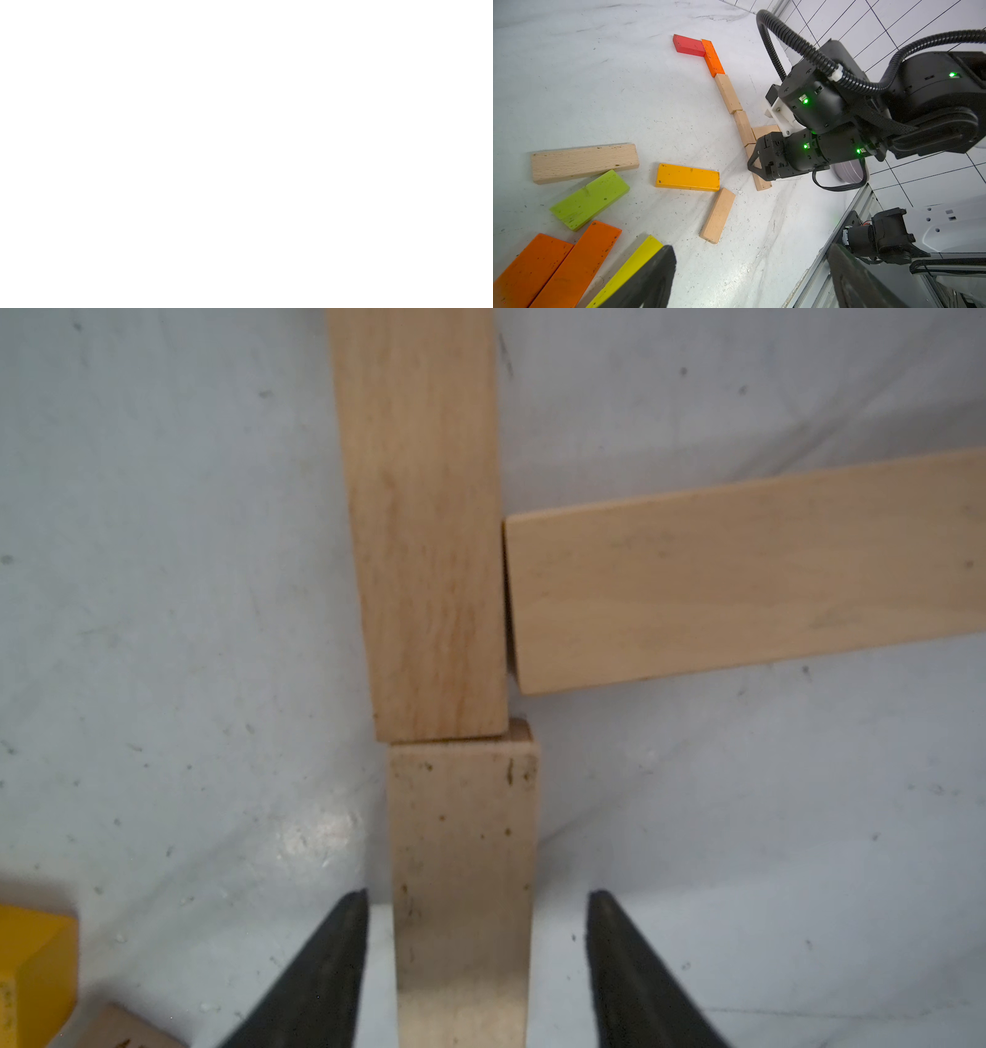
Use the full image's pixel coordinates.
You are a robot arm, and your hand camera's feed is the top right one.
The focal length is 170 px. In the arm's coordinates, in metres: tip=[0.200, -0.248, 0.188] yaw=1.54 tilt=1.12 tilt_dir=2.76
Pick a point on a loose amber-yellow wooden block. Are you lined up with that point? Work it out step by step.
Loose amber-yellow wooden block: at (688, 178)
Going straight down, the gripper lands at: (668, 259)
Error right in the image ~ 0.003 m
Error up in the image ~ 0.097 m
Image right, in the arm's axes = (cos(yaw), sin(yaw)) = (cos(1.54), sin(1.54)) = (0.031, 1.000)
Image up, in the arm's axes = (-sin(yaw), cos(yaw)) = (-1.000, 0.031)
Move = error right * image right + error up * image up = 0.003 * (0.031, 1.000) + 0.097 * (-1.000, 0.031) = (-0.097, 0.006) m
Target = tip + move = (0.200, -0.248) + (-0.097, 0.006) = (0.103, -0.242) m
Length of the move = sqrt((-0.097)**2 + 0.006**2) = 0.097 m
Lined up (within 0.02 m)? 0.097 >= 0.02, so no
